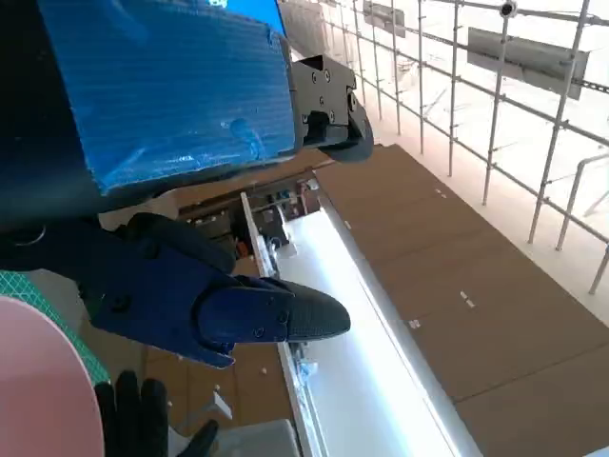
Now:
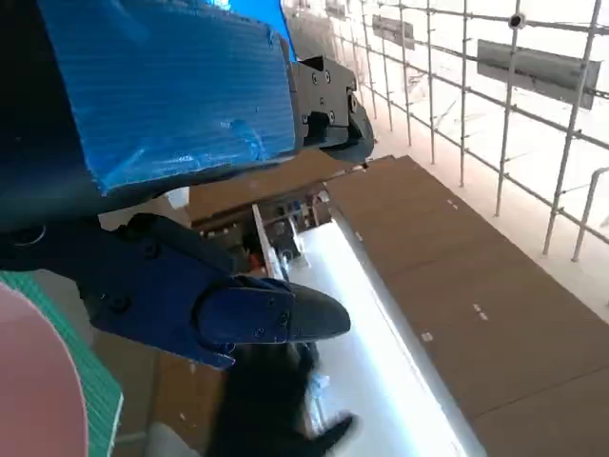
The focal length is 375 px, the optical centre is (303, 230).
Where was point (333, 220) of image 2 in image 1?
[322, 209]
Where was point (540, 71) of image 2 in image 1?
[529, 61]
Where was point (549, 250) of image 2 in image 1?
[534, 239]
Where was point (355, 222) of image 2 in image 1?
[344, 211]
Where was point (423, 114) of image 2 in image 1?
[413, 103]
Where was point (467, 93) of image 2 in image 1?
[457, 82]
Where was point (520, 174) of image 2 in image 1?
[507, 164]
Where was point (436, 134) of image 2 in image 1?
[425, 123]
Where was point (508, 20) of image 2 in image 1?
[499, 8]
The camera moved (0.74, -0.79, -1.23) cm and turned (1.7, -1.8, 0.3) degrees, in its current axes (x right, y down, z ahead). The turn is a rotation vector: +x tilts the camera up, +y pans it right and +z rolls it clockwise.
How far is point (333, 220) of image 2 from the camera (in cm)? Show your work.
Same point in image 1: (322, 209)
Lens distortion: small
With the camera's turn undone = (322, 209) rotated by (-1.7, 1.8, -0.3) degrees = (334, 220)
Disparity in x = 334 - 333 = 1 px, too small to triangulate
Depth by eye ≈ 346.2 cm
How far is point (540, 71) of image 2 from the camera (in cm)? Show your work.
Same point in image 1: (529, 61)
Lens distortion: small
With the camera's turn undone = (529, 61) rotated by (-1.7, 1.8, -0.3) degrees = (541, 70)
Disparity in x = 541 - 540 = 1 px, too small to triangulate
Depth by eye ≈ 259.6 cm
